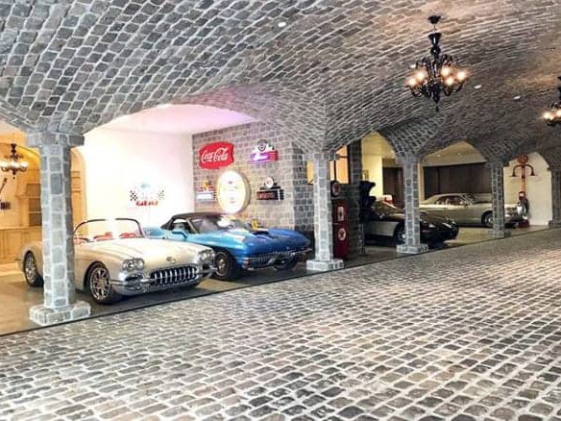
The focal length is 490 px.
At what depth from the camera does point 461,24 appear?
5845 mm

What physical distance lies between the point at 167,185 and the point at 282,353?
26.8ft

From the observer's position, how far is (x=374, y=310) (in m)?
5.56

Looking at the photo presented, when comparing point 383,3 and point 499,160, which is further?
point 499,160

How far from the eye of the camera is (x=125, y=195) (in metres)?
10.7

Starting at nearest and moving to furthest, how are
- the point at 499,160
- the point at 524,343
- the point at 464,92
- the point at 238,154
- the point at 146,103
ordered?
1. the point at 524,343
2. the point at 146,103
3. the point at 464,92
4. the point at 238,154
5. the point at 499,160

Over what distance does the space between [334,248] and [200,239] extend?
294 centimetres

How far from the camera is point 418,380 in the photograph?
3438mm

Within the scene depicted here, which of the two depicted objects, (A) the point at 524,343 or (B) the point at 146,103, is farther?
(B) the point at 146,103

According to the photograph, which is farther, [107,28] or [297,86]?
[297,86]

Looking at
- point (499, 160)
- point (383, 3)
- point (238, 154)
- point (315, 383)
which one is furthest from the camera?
point (499, 160)

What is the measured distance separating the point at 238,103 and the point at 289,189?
8.98 feet

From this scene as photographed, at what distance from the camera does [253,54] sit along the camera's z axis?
565 centimetres

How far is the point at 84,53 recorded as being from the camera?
4680mm

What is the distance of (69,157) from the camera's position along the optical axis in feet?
18.8

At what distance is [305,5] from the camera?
4752mm

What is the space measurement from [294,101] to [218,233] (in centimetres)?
253

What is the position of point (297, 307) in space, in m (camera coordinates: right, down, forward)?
(0.20, 1.17, 5.89)

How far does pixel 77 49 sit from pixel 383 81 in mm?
4535

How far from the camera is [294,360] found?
3.93 metres

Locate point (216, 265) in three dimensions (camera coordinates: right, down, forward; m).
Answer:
(-1.08, 0.93, 8.18)

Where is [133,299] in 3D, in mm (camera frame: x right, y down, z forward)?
(-2052, 1237, 6738)

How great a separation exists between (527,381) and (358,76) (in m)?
4.85
